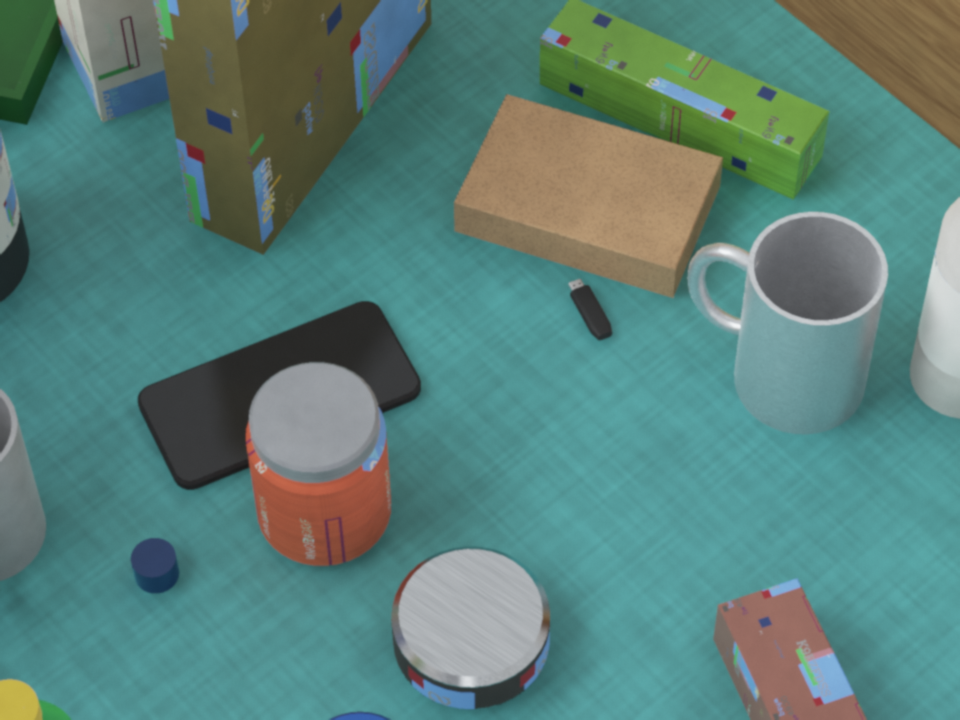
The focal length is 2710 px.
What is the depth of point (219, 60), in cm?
147.9
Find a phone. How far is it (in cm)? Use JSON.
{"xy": [227, 384], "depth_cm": 155.9}
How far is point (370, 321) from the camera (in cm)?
158.3
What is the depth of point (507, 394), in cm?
156.3
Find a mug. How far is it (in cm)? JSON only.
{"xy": [787, 349], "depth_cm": 148.1}
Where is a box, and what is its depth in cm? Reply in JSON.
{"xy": [682, 97], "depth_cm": 162.5}
